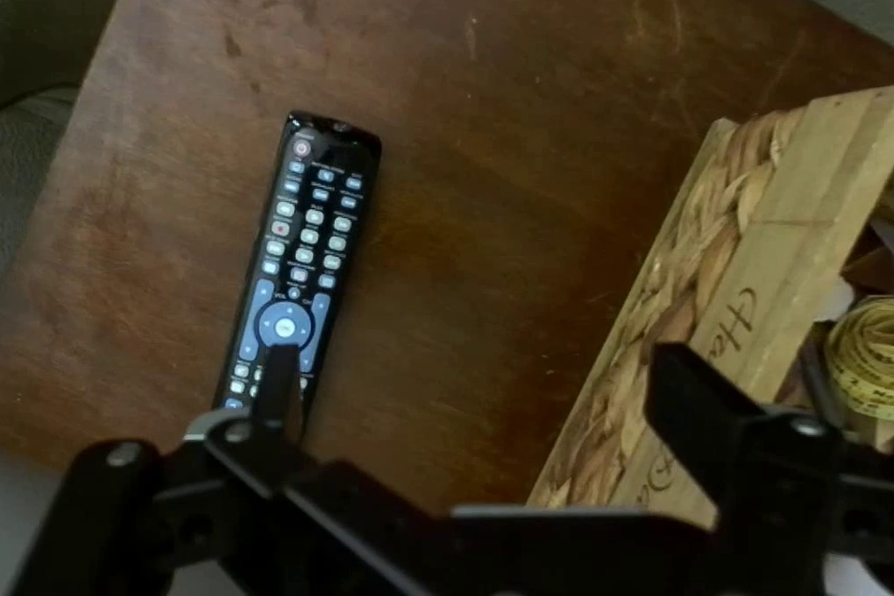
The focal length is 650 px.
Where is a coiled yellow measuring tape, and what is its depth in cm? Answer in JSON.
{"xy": [877, 352], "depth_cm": 32.7}
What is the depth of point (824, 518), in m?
0.087
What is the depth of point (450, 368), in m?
0.356
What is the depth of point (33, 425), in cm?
34.8
